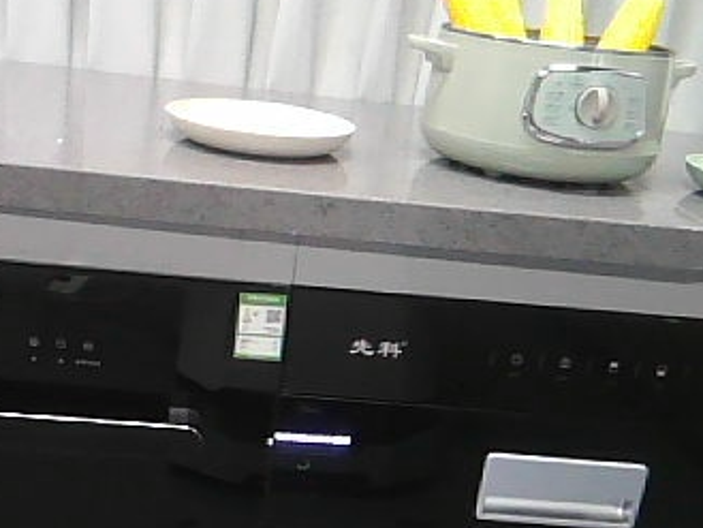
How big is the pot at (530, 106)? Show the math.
Physical size ~ 22.9 cm
Endpoints: (429, 96), (662, 120)
Size in pixels = sqrt((662 - 429)**2 + (120 - 96)**2) = 234 px
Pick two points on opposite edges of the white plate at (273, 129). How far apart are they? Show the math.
Physical size ~ 17.3 cm
Endpoints: (175, 120), (349, 136)
Size in pixels = sqrt((349 - 175)**2 + (136 - 120)**2) = 175 px
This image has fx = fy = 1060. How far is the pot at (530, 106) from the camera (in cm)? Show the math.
Depth = focal length * physical size / size in pixels = 1060 * 22.9 / 234 = 103.7 cm
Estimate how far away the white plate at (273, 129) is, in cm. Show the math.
Depth = focal length * physical size / size in pixels = 1060 * 17.3 / 175 = 104.8 cm
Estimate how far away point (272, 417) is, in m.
1.021
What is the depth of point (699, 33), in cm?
154.6
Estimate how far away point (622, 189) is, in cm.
109.8
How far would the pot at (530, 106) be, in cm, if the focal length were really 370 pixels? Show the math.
Depth = focal length * physical size / size in pixels = 370 * 22.9 / 234 = 36.2 cm
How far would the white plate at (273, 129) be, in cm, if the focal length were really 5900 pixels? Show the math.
Depth = focal length * physical size / size in pixels = 5900 * 17.3 / 175 = 583.3 cm
